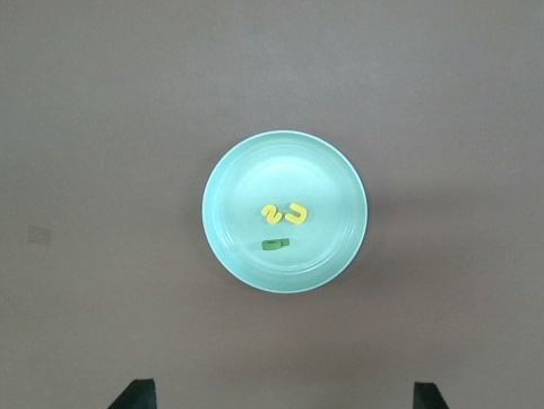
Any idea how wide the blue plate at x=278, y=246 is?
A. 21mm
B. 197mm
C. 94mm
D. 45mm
B

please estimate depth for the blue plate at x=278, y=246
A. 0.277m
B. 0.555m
B

